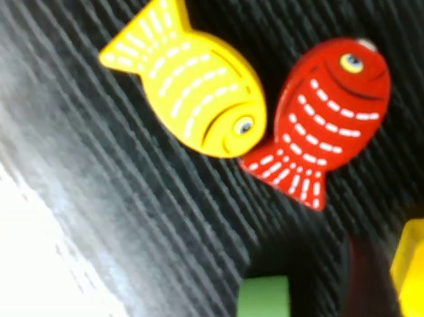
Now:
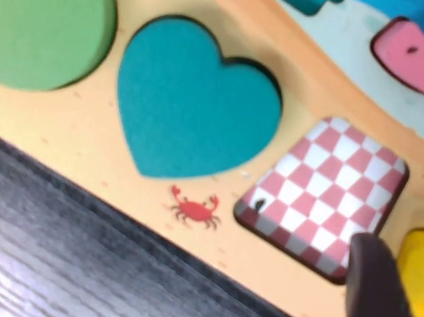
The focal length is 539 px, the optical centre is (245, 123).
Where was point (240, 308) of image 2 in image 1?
out of view
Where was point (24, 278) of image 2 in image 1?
out of view
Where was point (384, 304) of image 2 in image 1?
on the gripper
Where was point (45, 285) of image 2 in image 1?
out of view
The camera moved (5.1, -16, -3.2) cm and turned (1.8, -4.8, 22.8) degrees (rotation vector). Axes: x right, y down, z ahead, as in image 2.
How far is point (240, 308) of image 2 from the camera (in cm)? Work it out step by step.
Match in image 1: out of view, so can't triangulate
Depth ≈ 14.5 cm
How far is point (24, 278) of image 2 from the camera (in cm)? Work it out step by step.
Match in image 1: out of view, so can't triangulate
Depth ≈ 14.6 cm
